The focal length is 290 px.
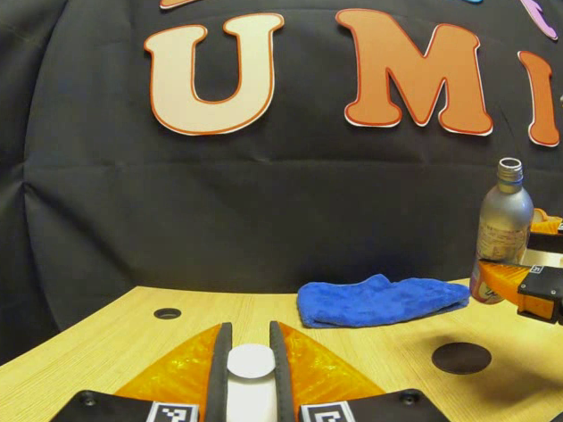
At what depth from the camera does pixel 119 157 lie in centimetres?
55.0

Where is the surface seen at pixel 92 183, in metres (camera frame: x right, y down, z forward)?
(-0.428, -0.071, 0.544)

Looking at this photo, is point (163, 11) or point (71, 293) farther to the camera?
point (71, 293)

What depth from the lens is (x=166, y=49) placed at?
0.51m

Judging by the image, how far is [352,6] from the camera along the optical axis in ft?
1.50

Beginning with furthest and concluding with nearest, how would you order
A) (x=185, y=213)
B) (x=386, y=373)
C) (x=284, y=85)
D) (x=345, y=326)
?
1. (x=185, y=213)
2. (x=284, y=85)
3. (x=345, y=326)
4. (x=386, y=373)

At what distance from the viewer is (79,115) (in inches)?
19.97

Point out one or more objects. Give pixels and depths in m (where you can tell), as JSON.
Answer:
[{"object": "wooden tabletop", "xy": [119, 361], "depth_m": 0.299}, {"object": "blue cloth", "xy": [377, 299], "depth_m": 0.510}, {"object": "bottle", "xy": [504, 223]}, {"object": "dark round coaster", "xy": [461, 358]}, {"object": "white teacup lid", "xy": [251, 393], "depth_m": 0.086}]

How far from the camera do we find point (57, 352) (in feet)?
0.88

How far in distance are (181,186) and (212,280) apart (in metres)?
0.25

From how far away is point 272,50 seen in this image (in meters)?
0.50

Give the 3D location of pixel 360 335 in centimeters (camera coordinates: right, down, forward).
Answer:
(13.8, 23.3, 42.2)

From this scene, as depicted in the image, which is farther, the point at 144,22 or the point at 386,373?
the point at 144,22

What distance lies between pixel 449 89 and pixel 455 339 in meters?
0.54

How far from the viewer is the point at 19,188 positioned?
1.468 ft

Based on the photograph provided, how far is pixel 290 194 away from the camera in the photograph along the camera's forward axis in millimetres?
569

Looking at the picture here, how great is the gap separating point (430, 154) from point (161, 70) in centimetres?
61.4

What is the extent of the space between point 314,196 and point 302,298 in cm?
23.2
